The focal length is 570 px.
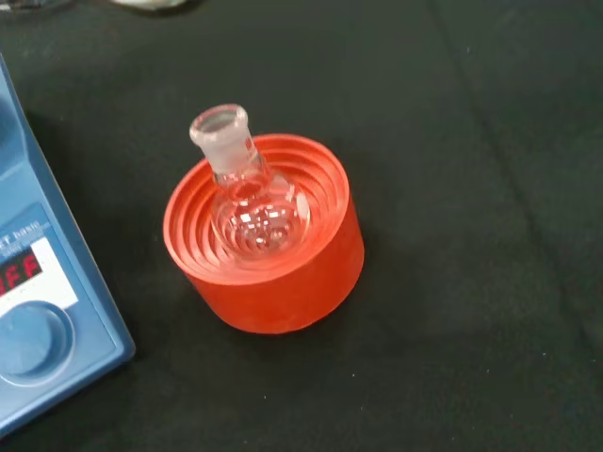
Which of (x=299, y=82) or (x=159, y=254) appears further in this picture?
(x=299, y=82)

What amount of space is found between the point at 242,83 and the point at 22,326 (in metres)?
0.218

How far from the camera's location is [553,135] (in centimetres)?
32.6

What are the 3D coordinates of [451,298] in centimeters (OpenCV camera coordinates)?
(7.3, 3.5, 28.5)

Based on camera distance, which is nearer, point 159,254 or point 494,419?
point 494,419

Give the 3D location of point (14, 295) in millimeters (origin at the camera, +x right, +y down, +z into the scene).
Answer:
(-142, 34, 286)

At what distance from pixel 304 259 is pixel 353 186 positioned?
0.092m

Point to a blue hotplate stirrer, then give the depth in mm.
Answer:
(39, 300), 283 mm

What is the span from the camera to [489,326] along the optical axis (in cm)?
27.3

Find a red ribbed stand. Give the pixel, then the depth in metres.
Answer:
[283,282], 0.258 metres

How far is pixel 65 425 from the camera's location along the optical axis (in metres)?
0.290

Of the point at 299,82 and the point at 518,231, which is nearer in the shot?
the point at 518,231

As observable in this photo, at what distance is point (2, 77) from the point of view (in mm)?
372

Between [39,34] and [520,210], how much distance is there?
417 millimetres

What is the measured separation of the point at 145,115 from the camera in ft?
1.338

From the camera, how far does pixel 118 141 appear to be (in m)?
0.399

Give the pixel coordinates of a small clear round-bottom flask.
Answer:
(249, 201)

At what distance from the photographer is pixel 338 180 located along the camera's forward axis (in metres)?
0.282

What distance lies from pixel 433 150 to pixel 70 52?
1.018 ft

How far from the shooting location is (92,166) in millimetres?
390
